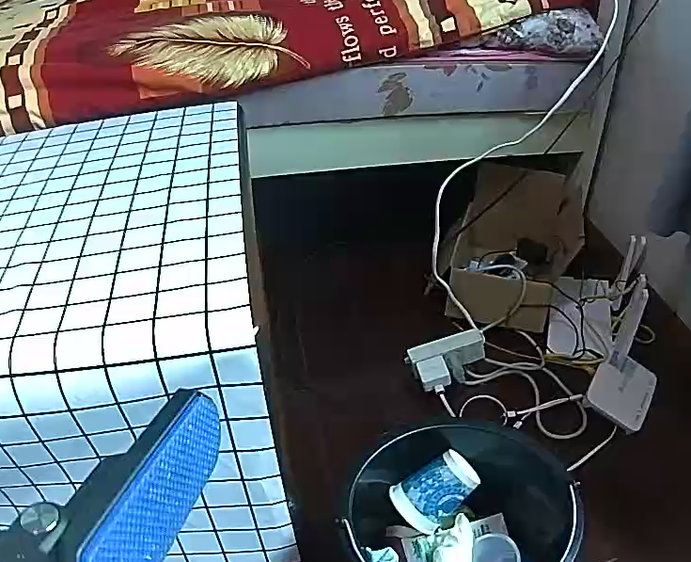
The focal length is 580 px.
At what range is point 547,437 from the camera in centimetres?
87.2

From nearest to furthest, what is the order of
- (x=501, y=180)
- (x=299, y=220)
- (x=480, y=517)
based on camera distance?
(x=480, y=517) < (x=501, y=180) < (x=299, y=220)

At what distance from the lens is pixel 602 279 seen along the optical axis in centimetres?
115.5

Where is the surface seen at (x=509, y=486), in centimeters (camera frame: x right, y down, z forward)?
(18.5, 24.8, 63.7)

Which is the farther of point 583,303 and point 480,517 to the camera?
point 583,303

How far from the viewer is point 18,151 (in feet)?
2.520

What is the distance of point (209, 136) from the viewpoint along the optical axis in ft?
2.504

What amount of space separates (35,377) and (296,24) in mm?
710

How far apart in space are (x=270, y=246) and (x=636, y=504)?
93.3 centimetres

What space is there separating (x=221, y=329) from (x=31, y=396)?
184 mm

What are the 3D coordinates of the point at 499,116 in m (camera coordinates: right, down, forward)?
(0.289, -0.313, 1.038)

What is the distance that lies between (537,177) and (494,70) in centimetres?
29.1

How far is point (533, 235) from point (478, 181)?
17.1 cm

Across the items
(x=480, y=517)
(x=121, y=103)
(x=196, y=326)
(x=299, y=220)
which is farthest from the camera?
(x=299, y=220)

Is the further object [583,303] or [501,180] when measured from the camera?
[501,180]

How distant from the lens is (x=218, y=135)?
76.2cm

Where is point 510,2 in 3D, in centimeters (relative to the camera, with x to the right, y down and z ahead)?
(28.7, -50.8, 93.3)

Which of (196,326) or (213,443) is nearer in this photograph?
(213,443)

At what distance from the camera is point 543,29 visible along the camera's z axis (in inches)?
37.13

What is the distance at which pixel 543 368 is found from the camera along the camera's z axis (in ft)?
3.225

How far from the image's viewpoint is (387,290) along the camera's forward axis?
1.188 m

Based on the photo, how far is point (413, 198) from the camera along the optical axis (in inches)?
55.77

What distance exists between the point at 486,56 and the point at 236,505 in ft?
2.748
